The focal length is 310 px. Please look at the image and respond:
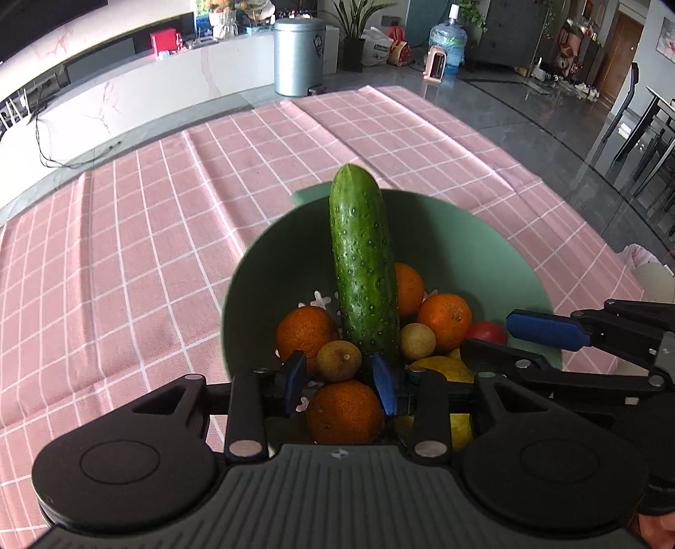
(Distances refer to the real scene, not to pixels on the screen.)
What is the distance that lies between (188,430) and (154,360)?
18.0cm

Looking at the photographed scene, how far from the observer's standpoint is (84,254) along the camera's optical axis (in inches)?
9.99

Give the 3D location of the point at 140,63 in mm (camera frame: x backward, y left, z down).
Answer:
(-989, 937, -1029)

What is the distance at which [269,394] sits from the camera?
3.79 inches

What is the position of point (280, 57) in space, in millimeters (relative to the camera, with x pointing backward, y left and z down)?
(-1190, 274, -1056)

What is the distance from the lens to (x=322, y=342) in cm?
18.8

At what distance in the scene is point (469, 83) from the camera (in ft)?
5.93

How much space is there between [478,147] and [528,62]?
332.3 cm

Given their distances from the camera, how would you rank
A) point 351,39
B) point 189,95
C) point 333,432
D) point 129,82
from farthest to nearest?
point 351,39, point 189,95, point 129,82, point 333,432

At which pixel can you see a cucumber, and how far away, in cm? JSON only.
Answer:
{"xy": [365, 270], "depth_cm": 18.1}

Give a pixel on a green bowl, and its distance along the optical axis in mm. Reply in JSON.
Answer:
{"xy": [485, 270], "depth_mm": 212}

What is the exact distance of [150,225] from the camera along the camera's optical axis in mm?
283

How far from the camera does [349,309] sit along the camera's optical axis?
187mm

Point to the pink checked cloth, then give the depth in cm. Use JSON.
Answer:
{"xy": [148, 262], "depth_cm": 25.8}

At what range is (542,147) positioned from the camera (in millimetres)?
1379

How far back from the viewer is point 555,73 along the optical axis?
2764mm

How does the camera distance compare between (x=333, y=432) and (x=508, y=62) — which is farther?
(x=508, y=62)

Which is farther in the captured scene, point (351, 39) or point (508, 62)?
point (508, 62)

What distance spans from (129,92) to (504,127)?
1.93 m

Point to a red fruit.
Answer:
(487,332)

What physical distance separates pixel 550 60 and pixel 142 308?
468.5 centimetres
